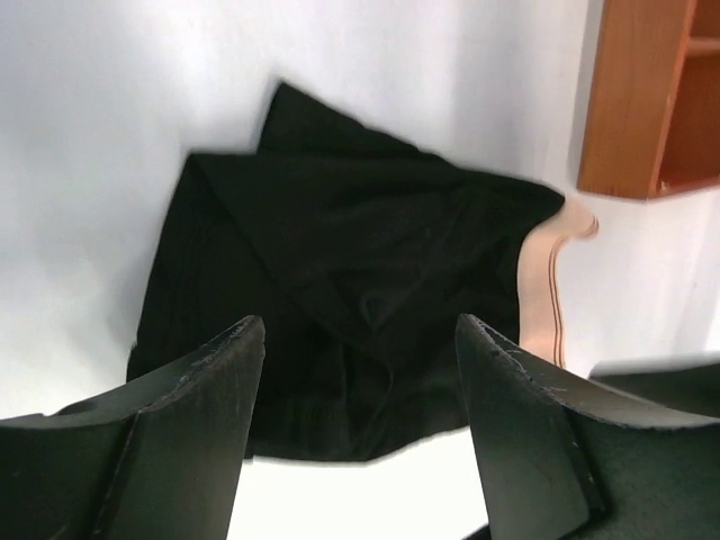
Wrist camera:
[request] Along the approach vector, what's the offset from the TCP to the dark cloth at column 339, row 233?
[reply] about 61 mm
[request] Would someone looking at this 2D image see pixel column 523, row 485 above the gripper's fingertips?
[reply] no
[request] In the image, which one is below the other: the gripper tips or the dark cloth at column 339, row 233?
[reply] the gripper tips
